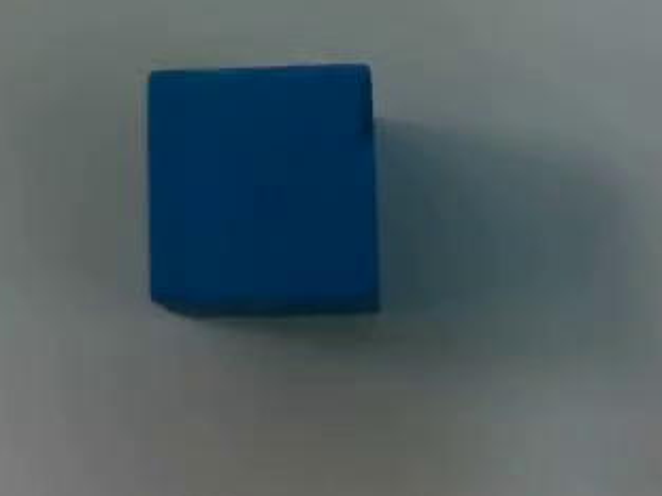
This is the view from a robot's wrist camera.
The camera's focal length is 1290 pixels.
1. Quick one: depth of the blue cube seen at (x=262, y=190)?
10.7 inches
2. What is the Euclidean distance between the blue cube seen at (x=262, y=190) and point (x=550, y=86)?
3.6 inches
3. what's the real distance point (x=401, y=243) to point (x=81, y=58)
3.8 inches
